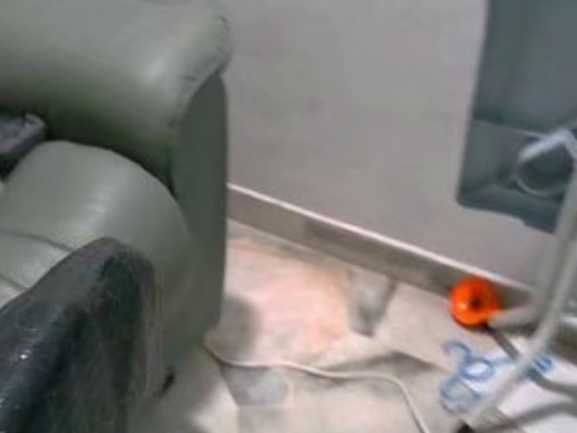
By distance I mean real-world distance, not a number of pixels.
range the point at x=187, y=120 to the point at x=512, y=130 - 0.47 m
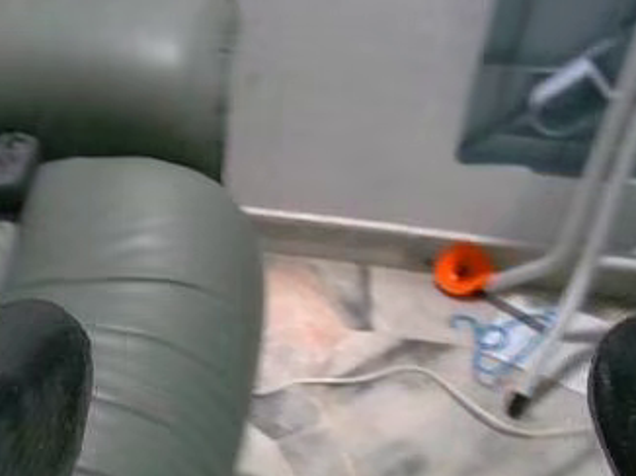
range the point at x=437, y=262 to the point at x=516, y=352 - 0.21 m
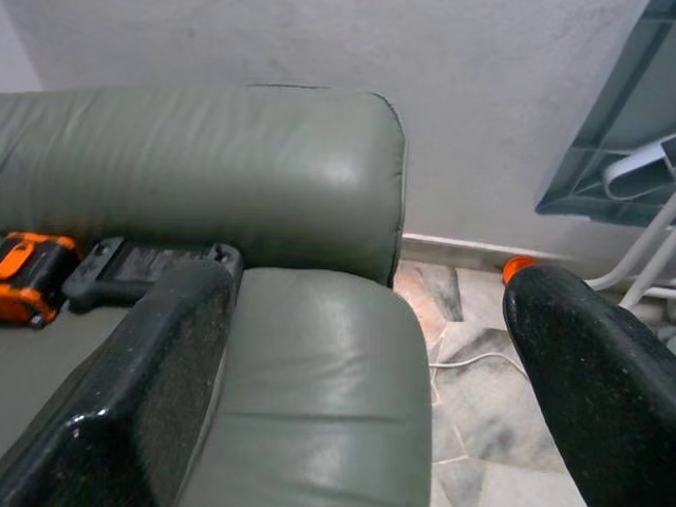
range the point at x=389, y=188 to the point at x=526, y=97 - 0.50 m
